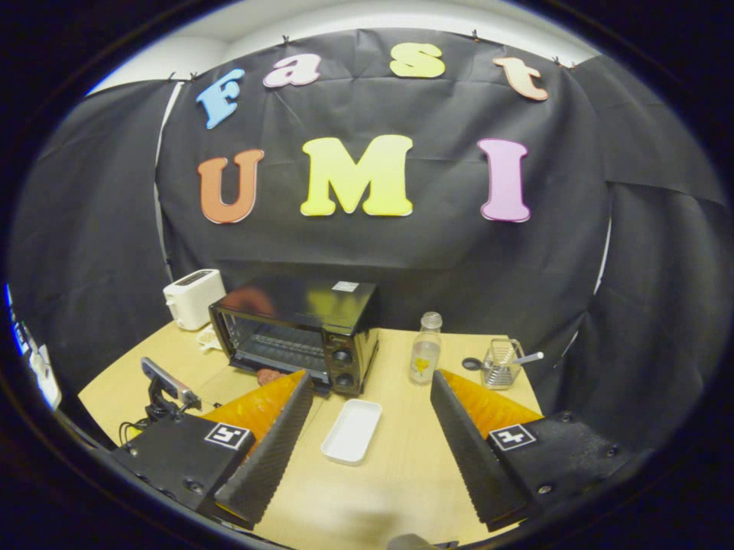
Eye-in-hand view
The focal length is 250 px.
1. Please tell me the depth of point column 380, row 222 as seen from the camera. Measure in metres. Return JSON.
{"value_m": 0.742}
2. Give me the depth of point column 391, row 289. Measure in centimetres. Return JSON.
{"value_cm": 78.9}
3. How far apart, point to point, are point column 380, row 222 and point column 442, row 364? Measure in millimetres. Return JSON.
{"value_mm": 498}
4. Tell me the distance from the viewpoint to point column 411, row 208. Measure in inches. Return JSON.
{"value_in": 28.1}
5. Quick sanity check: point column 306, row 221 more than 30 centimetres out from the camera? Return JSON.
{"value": true}
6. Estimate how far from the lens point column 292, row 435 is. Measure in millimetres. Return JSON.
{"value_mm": 93}
